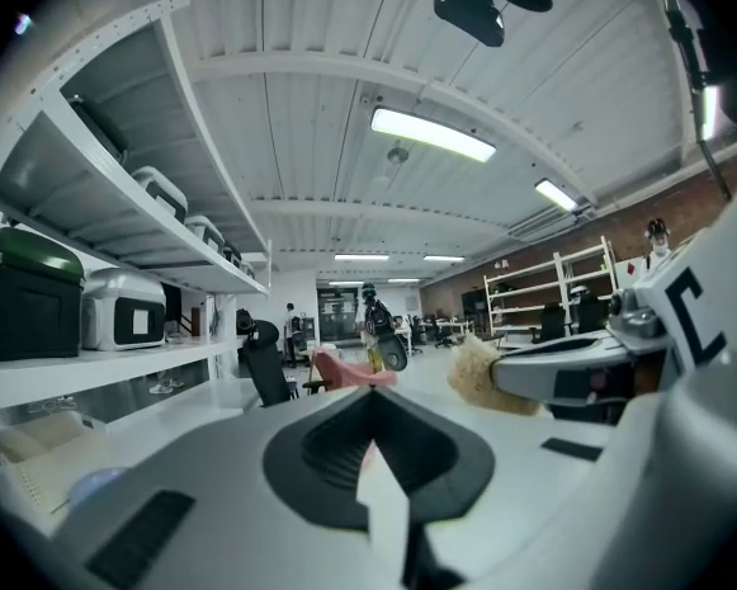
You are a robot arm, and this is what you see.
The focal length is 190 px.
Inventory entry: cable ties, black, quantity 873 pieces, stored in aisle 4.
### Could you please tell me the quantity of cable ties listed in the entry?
The entry lists 873 pieces.

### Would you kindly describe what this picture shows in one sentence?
A wide-angle view from a robot or gripper shows a bright workshop with white shelving holding storage boxes on the left, a fluffy tan object on the right, and people and chairs in the background.

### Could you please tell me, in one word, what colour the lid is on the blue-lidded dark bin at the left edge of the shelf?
Green

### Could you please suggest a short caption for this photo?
Gripper's-eye view of a bright workshop

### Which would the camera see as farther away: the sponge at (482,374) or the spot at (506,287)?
The spot at (506,287)

